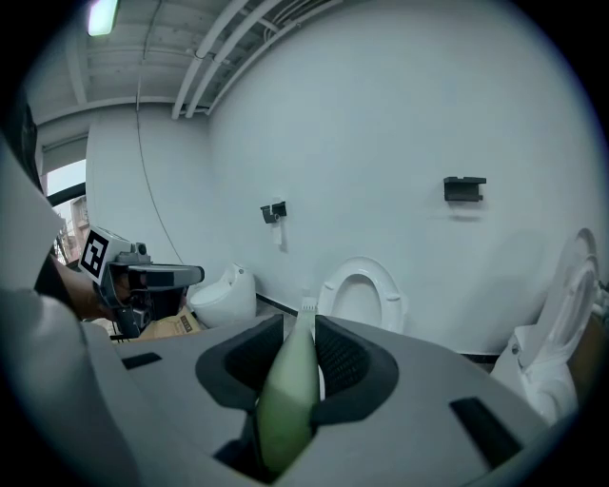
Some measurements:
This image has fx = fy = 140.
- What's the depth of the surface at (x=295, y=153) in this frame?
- 86.3 cm
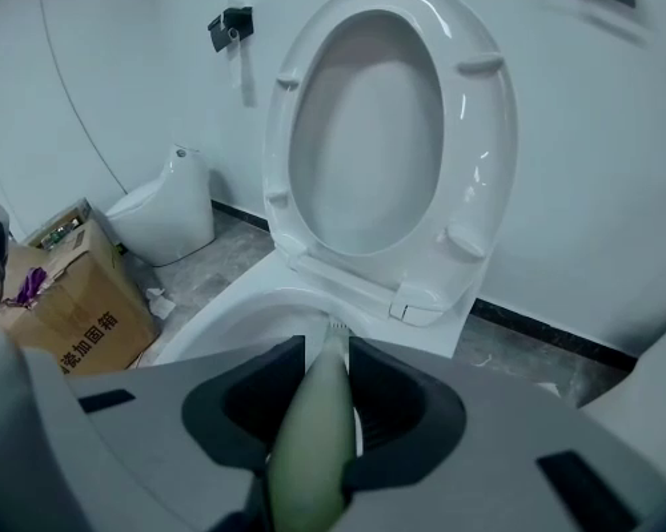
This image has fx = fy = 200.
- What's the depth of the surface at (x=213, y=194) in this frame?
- 139.8 cm
